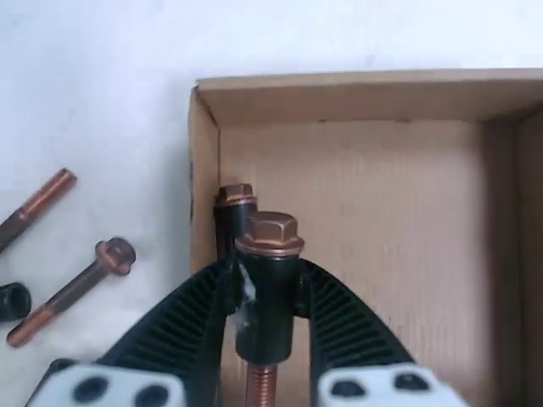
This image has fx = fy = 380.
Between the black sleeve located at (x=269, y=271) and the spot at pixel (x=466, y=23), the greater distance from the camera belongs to the spot at pixel (x=466, y=23).
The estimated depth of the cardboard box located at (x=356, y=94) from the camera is 14.5 centimeters.
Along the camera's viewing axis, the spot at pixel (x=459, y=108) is 16.3 centimeters out.
